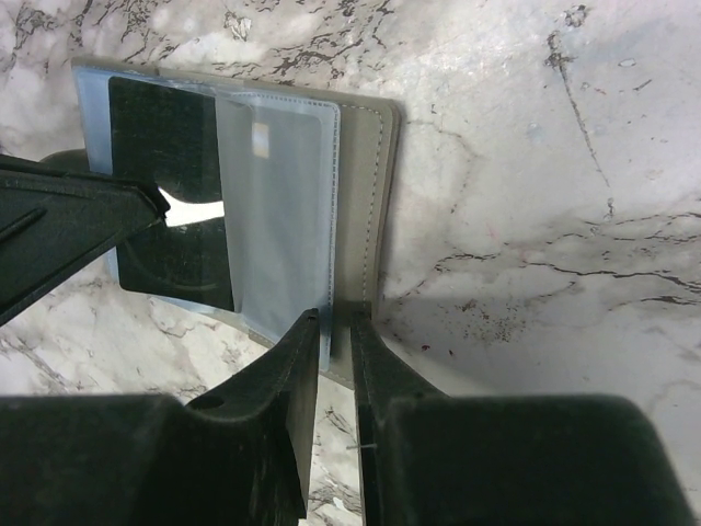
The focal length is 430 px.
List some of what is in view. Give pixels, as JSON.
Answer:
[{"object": "clear sleeve", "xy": [279, 209]}]

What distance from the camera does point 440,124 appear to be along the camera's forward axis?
0.379 feet

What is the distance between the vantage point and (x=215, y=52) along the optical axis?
0.487ft

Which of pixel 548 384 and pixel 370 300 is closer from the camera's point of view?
pixel 548 384

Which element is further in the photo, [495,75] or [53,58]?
[53,58]

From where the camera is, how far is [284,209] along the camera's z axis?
0.488ft

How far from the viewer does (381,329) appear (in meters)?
0.15

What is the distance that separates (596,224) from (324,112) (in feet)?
0.27

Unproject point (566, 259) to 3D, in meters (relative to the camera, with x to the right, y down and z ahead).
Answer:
(0.055, -0.002, 0.110)

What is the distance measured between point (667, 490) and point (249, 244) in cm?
14.9

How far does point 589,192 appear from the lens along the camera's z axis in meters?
0.10

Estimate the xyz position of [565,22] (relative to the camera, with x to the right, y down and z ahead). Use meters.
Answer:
(0.047, -0.054, 0.093)

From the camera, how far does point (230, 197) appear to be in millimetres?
158

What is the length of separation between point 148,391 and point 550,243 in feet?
0.84

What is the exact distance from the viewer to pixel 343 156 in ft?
0.43

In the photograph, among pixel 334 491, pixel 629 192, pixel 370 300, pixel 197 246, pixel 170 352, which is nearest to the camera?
pixel 629 192

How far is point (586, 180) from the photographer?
4.00 inches

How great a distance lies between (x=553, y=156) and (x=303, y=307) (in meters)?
0.10
